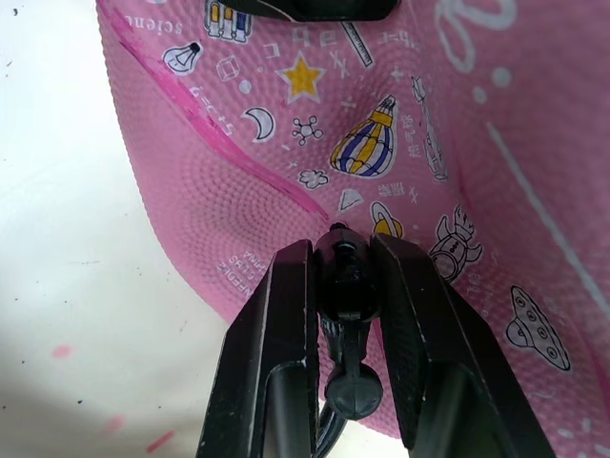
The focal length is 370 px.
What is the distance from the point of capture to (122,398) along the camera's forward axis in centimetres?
15.4

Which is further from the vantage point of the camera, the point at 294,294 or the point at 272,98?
the point at 272,98

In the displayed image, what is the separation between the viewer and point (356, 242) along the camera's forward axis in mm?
97

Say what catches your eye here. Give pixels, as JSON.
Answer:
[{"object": "needle", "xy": [340, 272]}]

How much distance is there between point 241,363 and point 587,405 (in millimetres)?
68

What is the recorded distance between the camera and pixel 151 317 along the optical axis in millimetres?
157

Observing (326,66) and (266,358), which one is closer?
(266,358)

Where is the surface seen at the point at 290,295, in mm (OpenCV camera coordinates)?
(-3, 13, 73)

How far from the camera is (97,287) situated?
154 mm

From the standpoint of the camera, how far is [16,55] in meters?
0.152

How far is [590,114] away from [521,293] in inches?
1.54

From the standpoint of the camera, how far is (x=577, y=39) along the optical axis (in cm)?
6.4

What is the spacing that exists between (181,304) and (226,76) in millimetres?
106

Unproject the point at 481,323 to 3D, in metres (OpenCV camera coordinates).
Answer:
(0.031, 0.017, 0.065)

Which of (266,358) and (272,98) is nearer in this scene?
(266,358)

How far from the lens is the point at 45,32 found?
15.5cm

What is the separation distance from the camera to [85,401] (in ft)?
0.494
